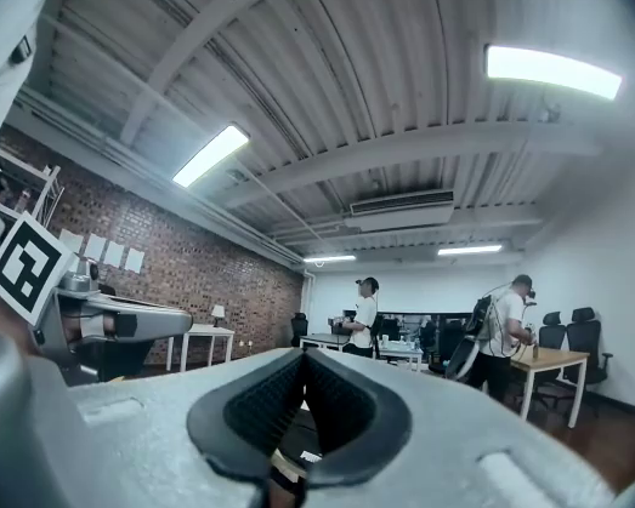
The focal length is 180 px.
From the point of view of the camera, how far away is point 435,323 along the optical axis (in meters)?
3.92

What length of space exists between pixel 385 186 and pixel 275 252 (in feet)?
9.24

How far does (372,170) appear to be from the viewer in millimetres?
2230

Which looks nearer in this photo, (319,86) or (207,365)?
(319,86)

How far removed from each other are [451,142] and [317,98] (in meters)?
1.32

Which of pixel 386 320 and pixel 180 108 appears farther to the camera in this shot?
pixel 386 320

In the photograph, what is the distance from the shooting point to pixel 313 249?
496.8 cm

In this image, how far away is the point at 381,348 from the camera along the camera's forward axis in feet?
7.60

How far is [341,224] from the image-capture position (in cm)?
303.8

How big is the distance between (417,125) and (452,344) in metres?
3.21

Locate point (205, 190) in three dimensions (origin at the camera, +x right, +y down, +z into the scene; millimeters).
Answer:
(-1881, -1078, 2714)

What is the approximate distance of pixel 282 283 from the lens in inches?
184.55

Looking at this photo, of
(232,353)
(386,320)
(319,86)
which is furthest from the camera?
(386,320)

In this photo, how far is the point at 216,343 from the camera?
2813 mm

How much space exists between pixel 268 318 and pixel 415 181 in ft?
13.16

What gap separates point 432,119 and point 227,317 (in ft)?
13.59

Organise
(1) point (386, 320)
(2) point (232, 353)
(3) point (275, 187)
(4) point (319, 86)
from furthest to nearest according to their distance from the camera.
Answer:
(1) point (386, 320)
(2) point (232, 353)
(3) point (275, 187)
(4) point (319, 86)

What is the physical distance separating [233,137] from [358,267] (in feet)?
13.17

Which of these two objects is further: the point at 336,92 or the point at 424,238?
the point at 424,238

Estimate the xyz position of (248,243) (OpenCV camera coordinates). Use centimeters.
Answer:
(-139.8, -22.3, 356.2)

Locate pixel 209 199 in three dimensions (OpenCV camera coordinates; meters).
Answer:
(-1.918, -0.982, 2.901)

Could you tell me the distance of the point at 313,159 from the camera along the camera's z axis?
2042 millimetres

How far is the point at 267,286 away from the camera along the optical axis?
4.17 m
